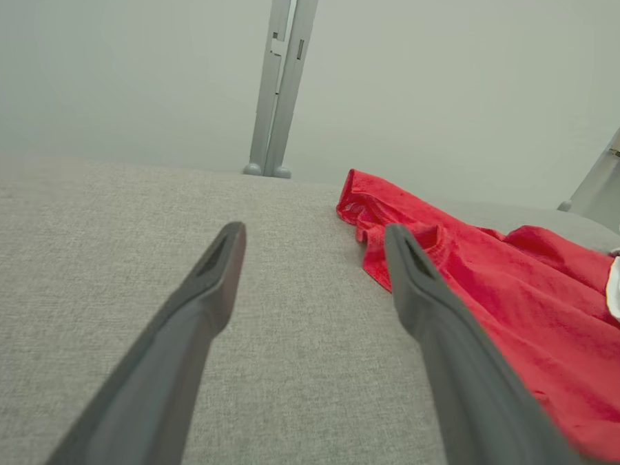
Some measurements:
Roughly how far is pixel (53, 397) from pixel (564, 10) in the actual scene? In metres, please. Roughly 1.026 metres
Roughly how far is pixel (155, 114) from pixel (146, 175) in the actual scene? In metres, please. Roughly 0.333 metres
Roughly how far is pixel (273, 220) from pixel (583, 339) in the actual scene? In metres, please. Roughly 0.277 metres
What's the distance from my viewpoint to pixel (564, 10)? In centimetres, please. Roughly 68.9 centimetres
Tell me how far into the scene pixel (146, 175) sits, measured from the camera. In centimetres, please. Roughly 35.3 centimetres
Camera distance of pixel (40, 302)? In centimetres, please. Roughly 19.9 centimetres
